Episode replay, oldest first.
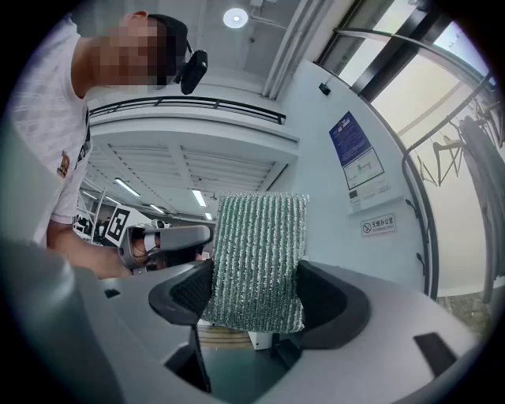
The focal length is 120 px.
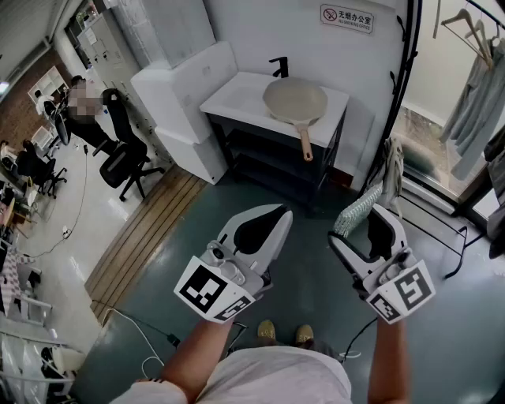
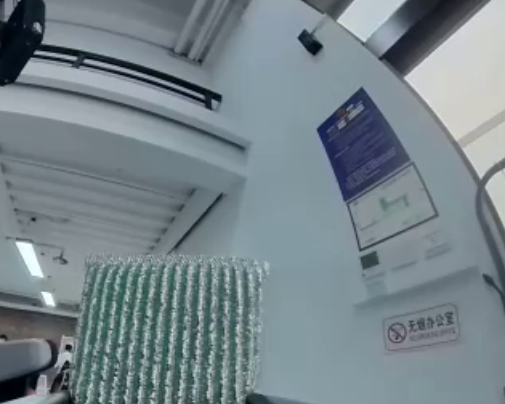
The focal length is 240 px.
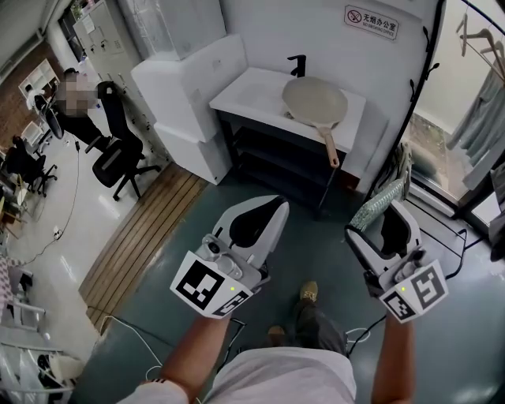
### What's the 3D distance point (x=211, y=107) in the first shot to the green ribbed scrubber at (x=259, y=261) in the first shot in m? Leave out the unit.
2.71

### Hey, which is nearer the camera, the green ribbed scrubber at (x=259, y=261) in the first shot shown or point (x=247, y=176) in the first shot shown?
green ribbed scrubber at (x=259, y=261) in the first shot shown

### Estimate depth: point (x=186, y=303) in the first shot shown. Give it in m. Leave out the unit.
0.05

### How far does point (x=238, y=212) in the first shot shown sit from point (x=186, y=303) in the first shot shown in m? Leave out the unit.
0.07

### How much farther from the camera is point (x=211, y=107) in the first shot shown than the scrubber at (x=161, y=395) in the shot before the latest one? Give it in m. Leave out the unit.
1.80

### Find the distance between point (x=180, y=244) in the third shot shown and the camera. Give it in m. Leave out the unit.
2.56

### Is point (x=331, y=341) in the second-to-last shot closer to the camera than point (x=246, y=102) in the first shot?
Yep.

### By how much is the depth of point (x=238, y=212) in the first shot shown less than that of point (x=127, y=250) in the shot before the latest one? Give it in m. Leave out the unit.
2.69

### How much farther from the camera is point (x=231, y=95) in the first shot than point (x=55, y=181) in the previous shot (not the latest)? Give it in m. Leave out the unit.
0.61

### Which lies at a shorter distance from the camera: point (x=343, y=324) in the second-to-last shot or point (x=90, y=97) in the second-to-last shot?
point (x=343, y=324) in the second-to-last shot

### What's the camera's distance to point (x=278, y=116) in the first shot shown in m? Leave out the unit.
2.23

